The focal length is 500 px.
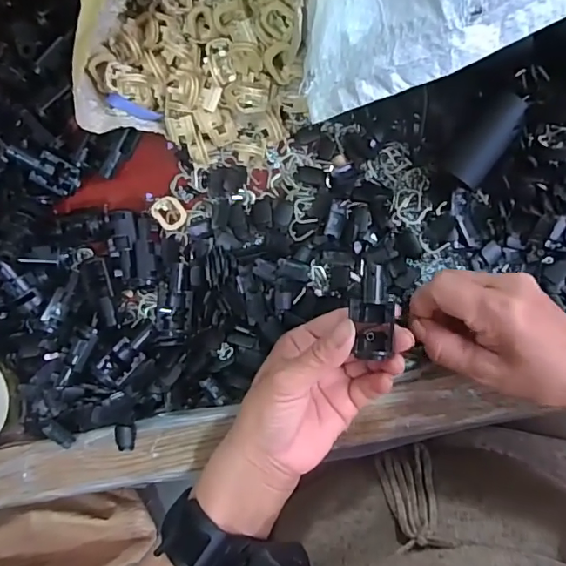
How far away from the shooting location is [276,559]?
285 mm

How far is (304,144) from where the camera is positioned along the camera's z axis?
1.249 feet

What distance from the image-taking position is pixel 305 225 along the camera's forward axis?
0.370m

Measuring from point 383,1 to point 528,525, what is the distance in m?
0.355

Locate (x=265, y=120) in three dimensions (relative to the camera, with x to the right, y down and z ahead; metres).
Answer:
(-0.014, -0.124, 0.381)

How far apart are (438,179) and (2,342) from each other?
35.5 cm

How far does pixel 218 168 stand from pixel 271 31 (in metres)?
0.104

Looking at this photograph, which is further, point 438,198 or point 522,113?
point 438,198

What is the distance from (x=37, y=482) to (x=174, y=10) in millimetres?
368

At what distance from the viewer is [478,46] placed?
0.927ft

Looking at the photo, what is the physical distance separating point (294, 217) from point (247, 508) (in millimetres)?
200

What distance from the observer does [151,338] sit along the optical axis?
0.378m

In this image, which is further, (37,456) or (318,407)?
(37,456)

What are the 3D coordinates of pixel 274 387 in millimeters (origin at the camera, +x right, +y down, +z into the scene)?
(-5, 60, 285)

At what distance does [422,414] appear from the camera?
0.352 meters

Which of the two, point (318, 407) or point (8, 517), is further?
point (8, 517)

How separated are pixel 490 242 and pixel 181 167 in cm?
23.9

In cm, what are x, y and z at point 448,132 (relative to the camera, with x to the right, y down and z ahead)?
(11.5, -10.5, 34.6)

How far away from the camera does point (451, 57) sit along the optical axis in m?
0.284

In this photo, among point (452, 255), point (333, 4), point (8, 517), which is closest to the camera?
point (333, 4)

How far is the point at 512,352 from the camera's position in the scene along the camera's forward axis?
26.7 centimetres

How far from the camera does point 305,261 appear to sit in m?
0.372

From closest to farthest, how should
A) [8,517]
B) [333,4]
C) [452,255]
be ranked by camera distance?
[333,4], [452,255], [8,517]
